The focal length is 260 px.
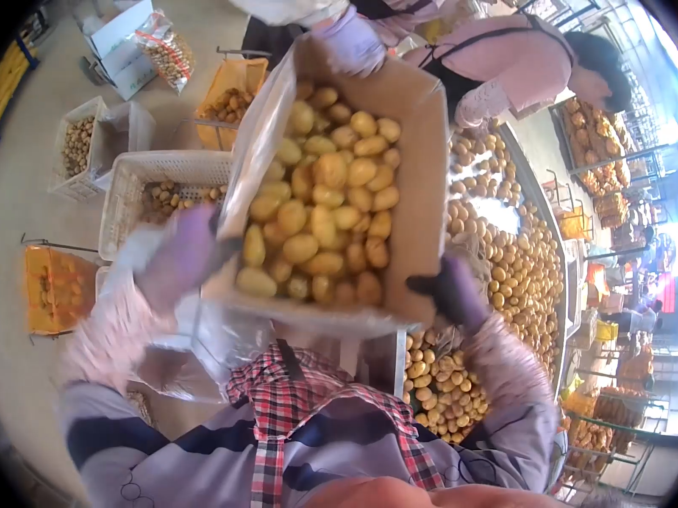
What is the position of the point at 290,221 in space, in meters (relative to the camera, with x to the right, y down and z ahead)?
(-0.069, -0.046, 0.365)

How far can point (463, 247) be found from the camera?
1.940 feet

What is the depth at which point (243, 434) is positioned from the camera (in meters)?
0.204

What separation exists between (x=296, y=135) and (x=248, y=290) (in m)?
0.263

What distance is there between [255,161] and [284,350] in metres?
0.492

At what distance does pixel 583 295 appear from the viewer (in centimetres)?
185.3

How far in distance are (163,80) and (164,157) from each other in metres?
0.960

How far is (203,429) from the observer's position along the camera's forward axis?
7.83 inches

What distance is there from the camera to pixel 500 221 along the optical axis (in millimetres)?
815

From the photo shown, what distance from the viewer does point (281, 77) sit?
0.892ft

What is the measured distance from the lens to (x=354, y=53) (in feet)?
0.918

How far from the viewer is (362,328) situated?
28.4 centimetres

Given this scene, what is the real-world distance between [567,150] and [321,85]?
345.0 cm

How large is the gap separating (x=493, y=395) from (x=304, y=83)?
593 mm

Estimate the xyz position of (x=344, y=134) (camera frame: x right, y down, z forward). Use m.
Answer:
(0.009, -0.216, 0.434)

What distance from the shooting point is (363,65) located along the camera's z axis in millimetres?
297

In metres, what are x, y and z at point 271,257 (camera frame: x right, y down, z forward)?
(-0.108, 0.005, 0.407)
